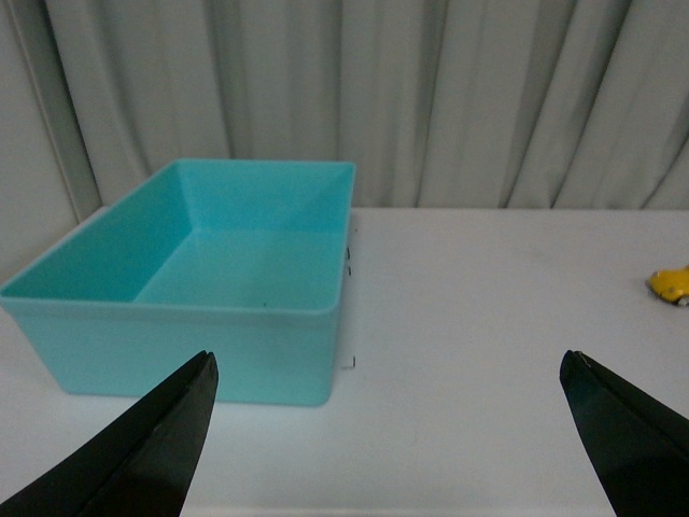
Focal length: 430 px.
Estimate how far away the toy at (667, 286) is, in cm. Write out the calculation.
True span ≈ 4.2 cm
Edge pixels: (667, 269), (667, 302)
Apparent span = 302 - 269 = 33 px
Depth = focal length · true span / apparent span = 430 · 4.2 / 33 = 54.7 cm
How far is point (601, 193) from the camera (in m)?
0.633
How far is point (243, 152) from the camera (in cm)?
61.3
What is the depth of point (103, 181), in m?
0.626
